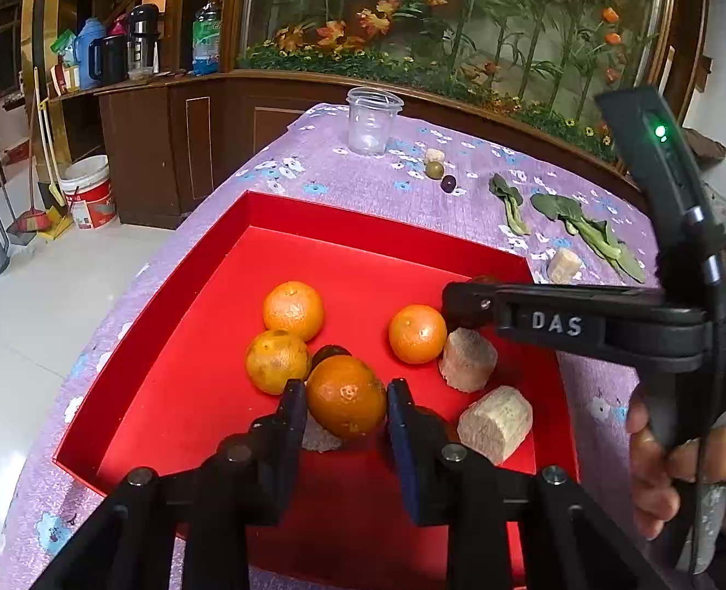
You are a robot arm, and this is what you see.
Q: From this vantage point, how far off is point <427, 554> in cm?
A: Roughly 11.7 cm.
Q: Taking point <270, 154> as the reference, how far behind it is point <96, 225> in depth in cm?
A: Roughly 92.8 cm.
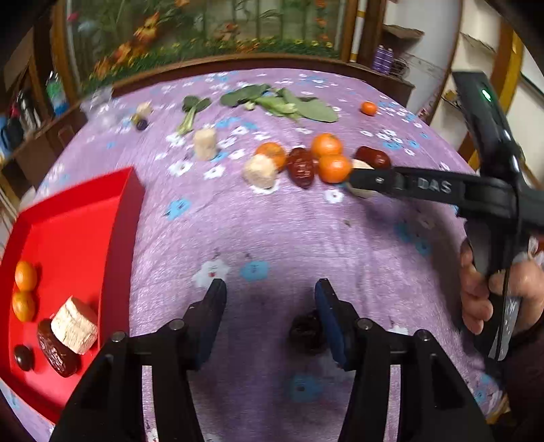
Q: From this vantage point, how far off is point <202, 292> in cm?
A: Roughly 13.4 cm.
Q: Taking point <292, 237> as the reference, how far behind it is point <397, 130> in depth in cm?
A: Roughly 15.7 cm.
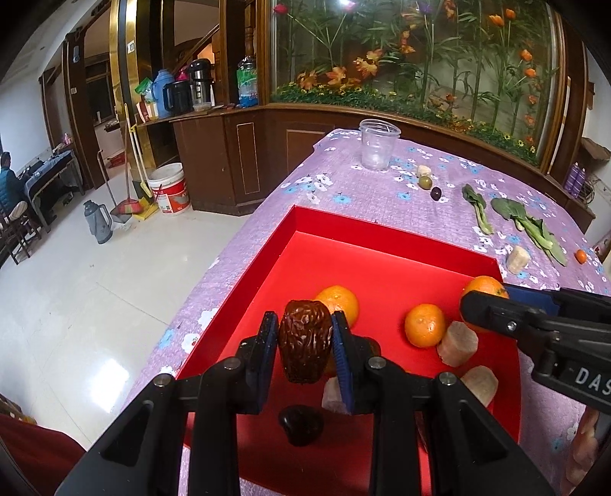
Q: From this vantage point, how far off is point <152, 98> in cm?
A: Roughly 105.4 cm.
Q: Taking point <416, 290> as the reference, how far behind it is point <388, 206> in depth in cm?
A: Roughly 10.9 cm.
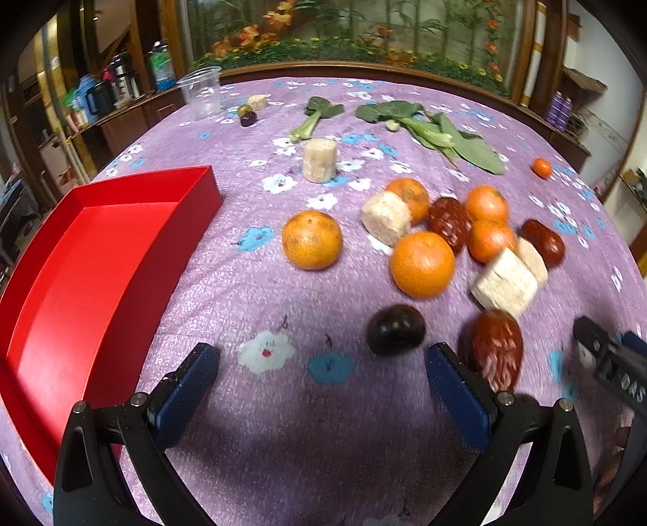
Q: From this vantage point, how far off is point <187, 196> in cm?
A: Roughly 13.3 cm.
